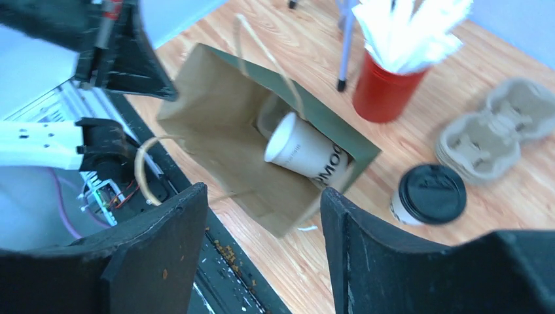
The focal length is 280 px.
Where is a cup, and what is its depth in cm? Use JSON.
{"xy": [301, 150], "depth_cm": 41.5}
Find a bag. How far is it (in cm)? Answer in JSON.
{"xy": [226, 86], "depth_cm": 38.9}
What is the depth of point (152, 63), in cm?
29.2
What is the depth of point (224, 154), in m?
0.400
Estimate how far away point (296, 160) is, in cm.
42.3
